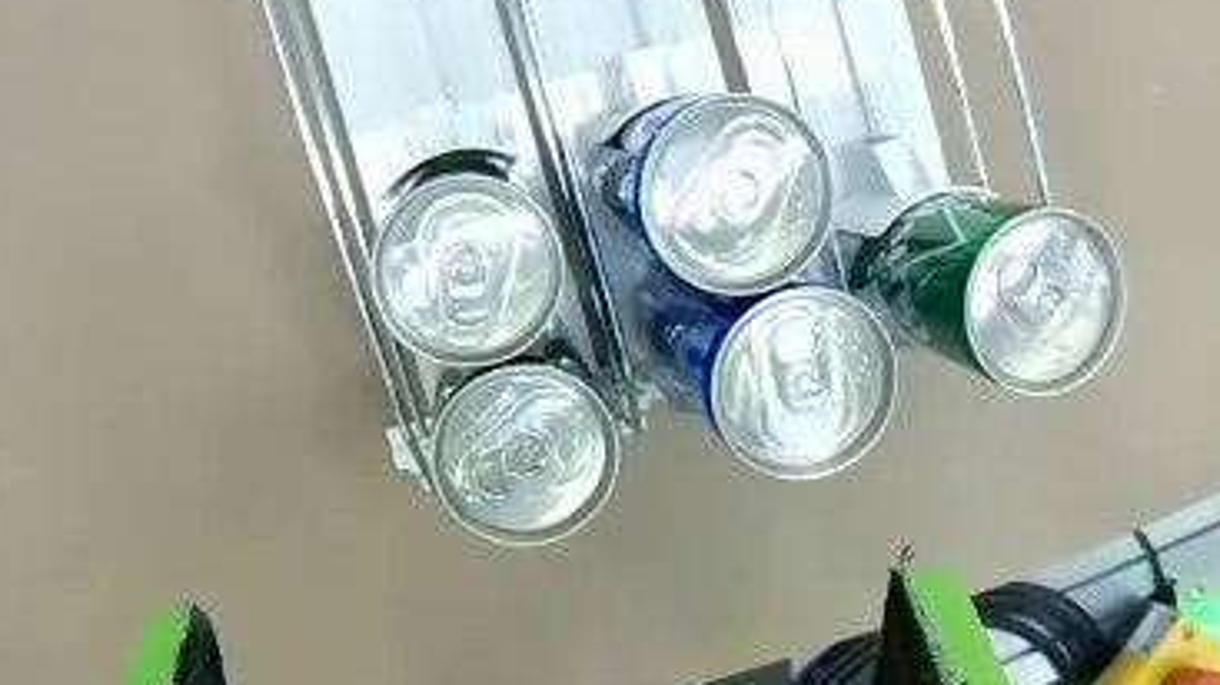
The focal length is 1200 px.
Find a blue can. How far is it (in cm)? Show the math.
Position in the image: (789, 370)
Endpoints: (755, 468), (770, 296)
Span in the image = sqrt((770 - 755)^2 + (468 - 296)^2) = 173 px
Physical span ≈ 4.6 cm
Depth = focal length * physical span / span in the image = 1200 * 4.6 / 173 = 31.9 cm
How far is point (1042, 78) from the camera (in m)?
0.437
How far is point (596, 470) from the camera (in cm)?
32.9
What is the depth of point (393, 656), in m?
0.466
